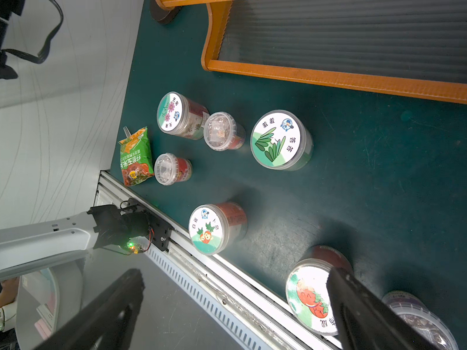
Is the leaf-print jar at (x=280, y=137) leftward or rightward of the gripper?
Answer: right
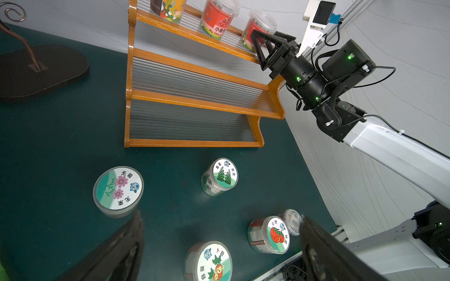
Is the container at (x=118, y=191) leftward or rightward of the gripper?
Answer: left
